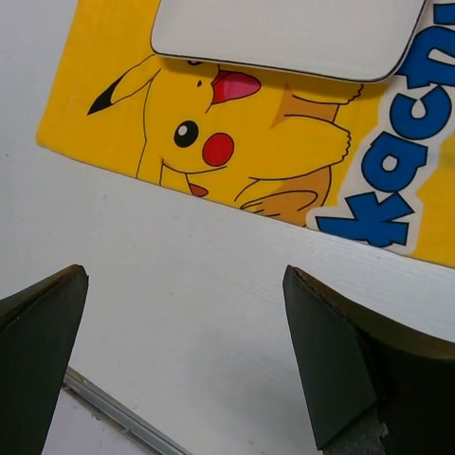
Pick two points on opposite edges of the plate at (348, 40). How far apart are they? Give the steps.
Real span ≈ 24.6 cm
Opposite edges: (152, 41), (409, 41)
Span in the image = 409 - 152 = 257 px
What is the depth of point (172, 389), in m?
0.38
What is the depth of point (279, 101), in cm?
35.3
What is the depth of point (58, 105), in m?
0.49
